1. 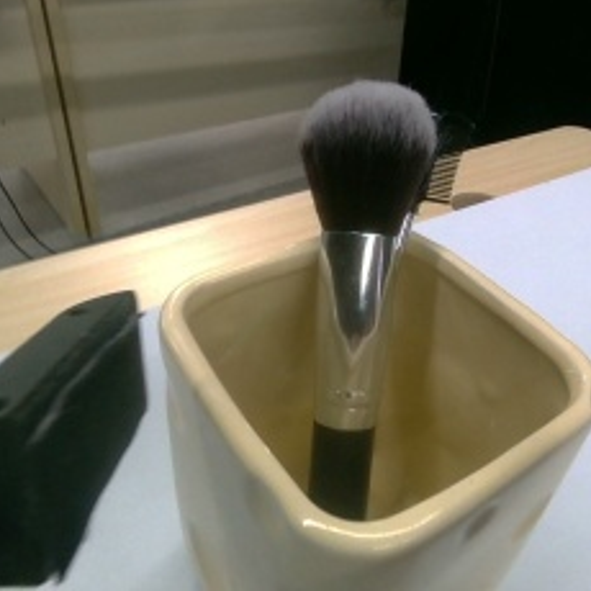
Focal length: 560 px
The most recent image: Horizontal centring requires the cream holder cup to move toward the left.
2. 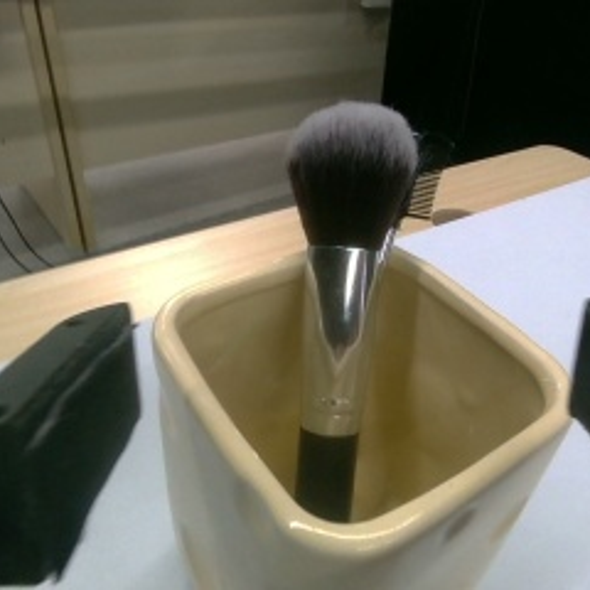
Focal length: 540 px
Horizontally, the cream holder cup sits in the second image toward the right.
